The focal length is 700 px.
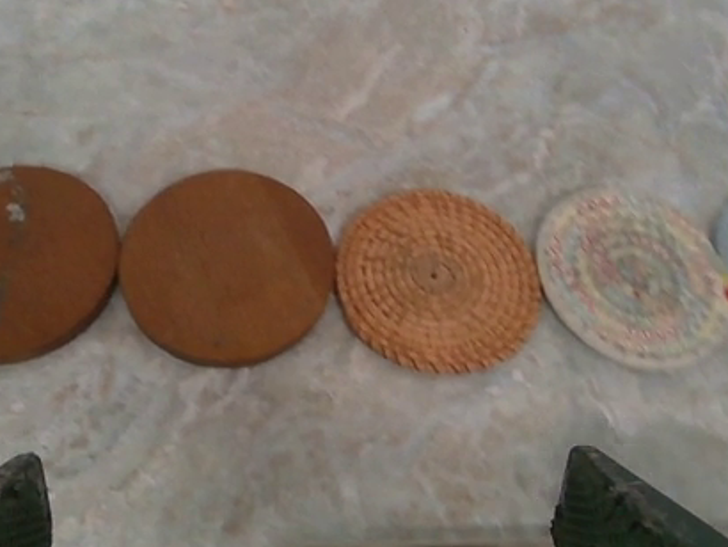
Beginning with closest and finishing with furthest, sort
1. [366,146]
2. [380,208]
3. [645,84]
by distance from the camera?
[380,208]
[366,146]
[645,84]

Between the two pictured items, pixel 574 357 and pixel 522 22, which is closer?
pixel 574 357

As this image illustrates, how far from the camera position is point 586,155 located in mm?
427

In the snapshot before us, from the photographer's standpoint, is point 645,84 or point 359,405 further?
point 645,84

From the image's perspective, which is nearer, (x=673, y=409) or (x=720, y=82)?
(x=673, y=409)

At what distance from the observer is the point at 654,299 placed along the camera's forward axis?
1.237ft

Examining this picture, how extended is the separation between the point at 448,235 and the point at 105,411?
19.6 cm

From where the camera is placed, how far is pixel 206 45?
1.411 ft

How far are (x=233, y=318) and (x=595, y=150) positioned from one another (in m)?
0.242

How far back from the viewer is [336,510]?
1.018 ft

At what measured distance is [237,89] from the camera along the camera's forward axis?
0.416 metres

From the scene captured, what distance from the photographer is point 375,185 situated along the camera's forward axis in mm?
396

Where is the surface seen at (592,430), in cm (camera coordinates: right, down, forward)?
(10.8, 7.5, 34.5)

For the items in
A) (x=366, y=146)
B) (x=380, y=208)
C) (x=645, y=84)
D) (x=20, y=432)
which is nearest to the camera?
(x=20, y=432)

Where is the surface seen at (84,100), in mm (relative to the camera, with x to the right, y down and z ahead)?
(-167, -103, 398)

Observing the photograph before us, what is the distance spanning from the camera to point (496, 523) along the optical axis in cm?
31.9

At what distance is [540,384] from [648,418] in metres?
0.054

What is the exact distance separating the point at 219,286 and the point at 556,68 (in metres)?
0.267

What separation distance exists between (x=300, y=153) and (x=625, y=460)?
230mm

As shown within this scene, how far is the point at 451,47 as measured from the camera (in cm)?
45.6

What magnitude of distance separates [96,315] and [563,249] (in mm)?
244

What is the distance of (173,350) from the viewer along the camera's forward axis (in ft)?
1.064

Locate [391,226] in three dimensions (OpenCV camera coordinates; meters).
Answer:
(0.014, -0.025, 0.377)
